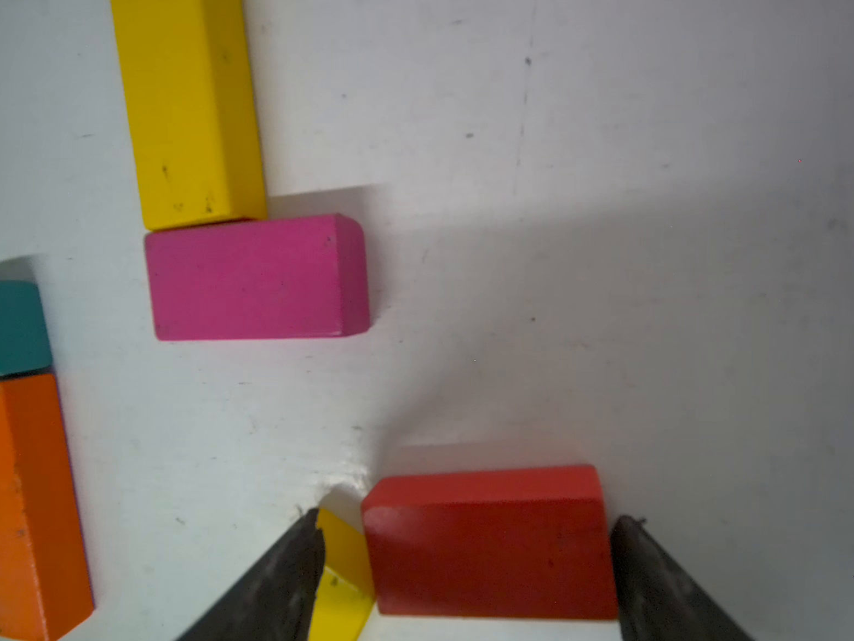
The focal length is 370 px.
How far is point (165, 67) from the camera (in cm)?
9.5
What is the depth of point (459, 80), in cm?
9.1
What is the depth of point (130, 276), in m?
0.12
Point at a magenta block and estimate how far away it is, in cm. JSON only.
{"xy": [243, 279], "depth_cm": 9.5}
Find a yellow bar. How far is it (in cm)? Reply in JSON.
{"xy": [181, 39], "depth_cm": 9.3}
